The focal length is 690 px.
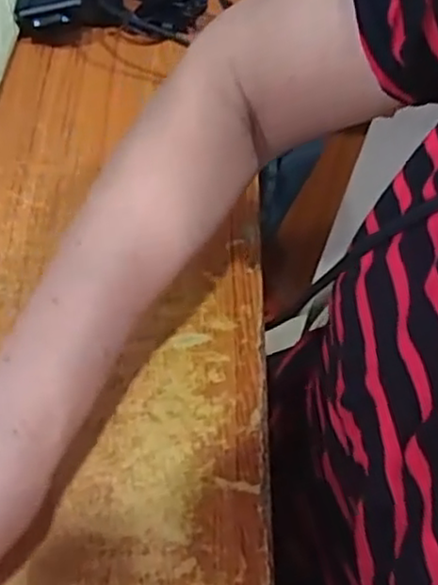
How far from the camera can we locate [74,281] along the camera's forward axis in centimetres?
34.5

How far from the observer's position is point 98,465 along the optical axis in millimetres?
409

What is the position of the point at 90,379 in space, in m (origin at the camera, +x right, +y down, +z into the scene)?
(-0.064, 0.043, 0.342)

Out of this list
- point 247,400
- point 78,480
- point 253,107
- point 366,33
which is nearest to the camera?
point 366,33

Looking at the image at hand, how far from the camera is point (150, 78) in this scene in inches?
23.71

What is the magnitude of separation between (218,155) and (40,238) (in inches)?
7.55

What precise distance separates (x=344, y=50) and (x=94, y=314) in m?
0.169

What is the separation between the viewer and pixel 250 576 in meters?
0.383

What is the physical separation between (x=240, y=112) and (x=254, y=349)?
0.546 ft

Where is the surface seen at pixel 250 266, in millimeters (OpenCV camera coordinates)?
(22, -19, 506)

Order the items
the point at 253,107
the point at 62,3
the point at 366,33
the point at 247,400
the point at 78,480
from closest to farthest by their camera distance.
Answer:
the point at 366,33 < the point at 253,107 < the point at 78,480 < the point at 247,400 < the point at 62,3

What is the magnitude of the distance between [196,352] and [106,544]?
0.438ft

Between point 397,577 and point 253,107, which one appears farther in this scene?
point 253,107

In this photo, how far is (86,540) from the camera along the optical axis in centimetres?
38.5

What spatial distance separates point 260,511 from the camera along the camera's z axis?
1.324 ft

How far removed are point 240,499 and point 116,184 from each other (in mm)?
195

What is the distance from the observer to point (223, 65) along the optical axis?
0.351 metres

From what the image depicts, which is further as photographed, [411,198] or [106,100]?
[106,100]

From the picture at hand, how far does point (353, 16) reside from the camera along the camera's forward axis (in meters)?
0.290

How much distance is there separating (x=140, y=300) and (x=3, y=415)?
0.089 meters

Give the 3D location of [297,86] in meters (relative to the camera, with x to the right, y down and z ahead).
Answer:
(0.036, -0.097, 0.329)

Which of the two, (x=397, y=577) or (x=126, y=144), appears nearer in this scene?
(x=397, y=577)

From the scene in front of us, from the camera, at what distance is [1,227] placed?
50.0 centimetres
